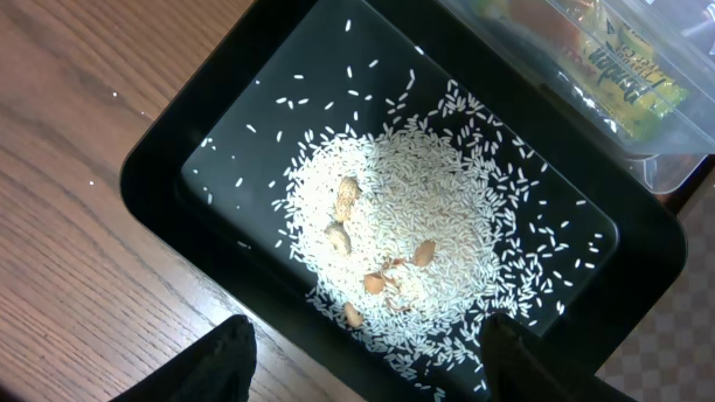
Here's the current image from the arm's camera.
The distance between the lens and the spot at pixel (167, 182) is 23 centimeters.
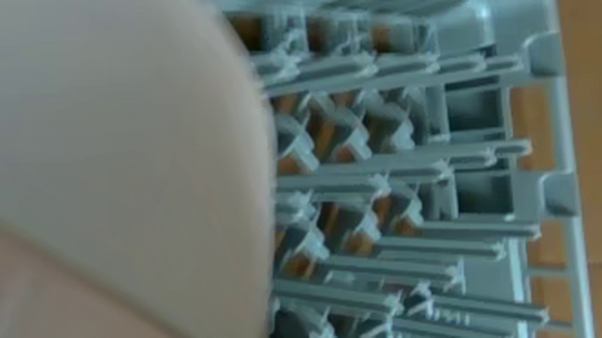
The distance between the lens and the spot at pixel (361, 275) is 37 centimeters.
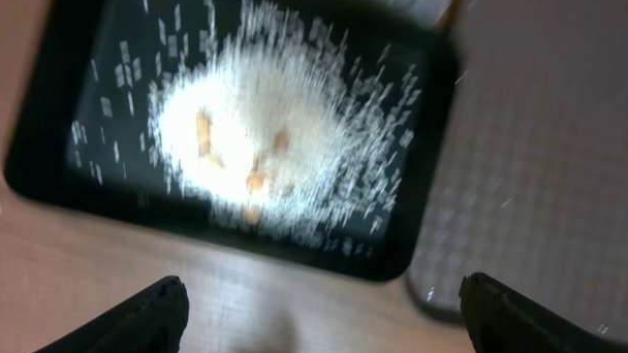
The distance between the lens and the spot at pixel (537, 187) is 28 centimeters.
